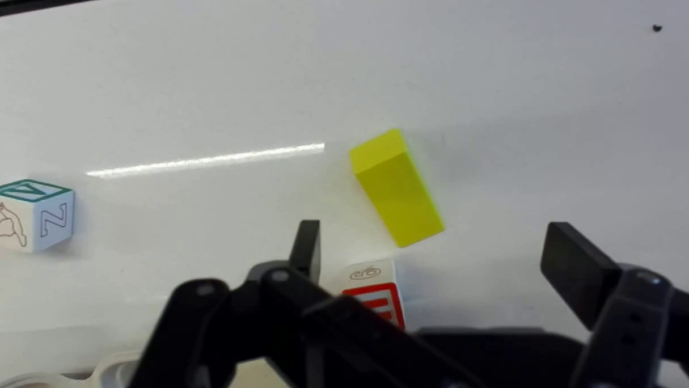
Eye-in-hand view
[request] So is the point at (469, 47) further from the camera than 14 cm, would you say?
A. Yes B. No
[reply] A
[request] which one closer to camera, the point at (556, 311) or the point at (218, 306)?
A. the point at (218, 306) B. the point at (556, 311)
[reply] A
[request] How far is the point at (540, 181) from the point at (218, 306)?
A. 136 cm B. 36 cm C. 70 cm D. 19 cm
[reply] D
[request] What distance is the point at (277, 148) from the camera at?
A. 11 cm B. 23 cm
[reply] B
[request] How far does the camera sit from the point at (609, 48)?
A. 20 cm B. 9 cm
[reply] A
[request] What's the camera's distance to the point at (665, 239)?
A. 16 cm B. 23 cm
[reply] B
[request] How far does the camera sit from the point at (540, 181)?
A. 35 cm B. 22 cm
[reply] B
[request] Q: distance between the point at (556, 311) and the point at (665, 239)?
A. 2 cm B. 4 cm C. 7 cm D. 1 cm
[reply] C
